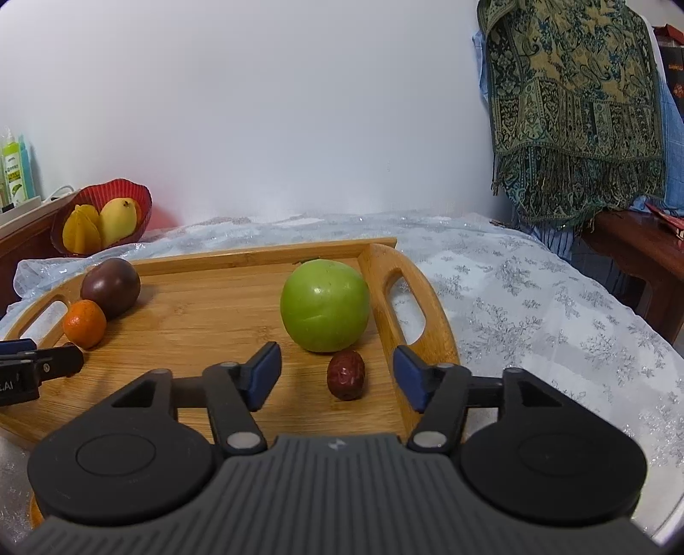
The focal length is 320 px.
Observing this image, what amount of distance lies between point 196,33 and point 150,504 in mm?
732

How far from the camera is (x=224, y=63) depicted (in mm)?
505

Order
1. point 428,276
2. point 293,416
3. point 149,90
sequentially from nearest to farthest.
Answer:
point 293,416, point 428,276, point 149,90

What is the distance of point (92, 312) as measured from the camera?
205 millimetres

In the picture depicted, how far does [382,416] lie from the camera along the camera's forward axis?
158 millimetres

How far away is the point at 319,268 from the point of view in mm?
195

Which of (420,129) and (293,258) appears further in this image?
(420,129)

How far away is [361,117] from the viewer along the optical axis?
0.577m

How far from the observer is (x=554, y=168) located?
48.2 centimetres

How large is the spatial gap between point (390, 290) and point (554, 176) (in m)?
0.473

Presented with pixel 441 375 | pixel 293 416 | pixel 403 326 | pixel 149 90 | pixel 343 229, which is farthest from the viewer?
pixel 149 90

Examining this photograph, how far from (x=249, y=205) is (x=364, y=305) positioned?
0.520 meters

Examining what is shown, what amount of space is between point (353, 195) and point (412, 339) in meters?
0.493

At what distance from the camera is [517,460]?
46 mm

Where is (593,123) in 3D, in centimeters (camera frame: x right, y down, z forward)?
(54.7, -32.4, 46.3)

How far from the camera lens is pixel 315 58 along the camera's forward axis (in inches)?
20.37

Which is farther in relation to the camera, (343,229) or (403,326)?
(343,229)

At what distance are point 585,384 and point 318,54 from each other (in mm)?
652

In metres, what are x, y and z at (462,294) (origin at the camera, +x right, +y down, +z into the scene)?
(0.112, 0.019, 0.275)

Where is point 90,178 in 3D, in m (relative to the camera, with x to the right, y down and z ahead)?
(-0.598, -0.229, 0.569)

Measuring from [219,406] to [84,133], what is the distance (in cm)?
81.6

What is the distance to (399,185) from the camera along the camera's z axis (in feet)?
2.111

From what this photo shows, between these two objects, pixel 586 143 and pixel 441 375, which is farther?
pixel 586 143
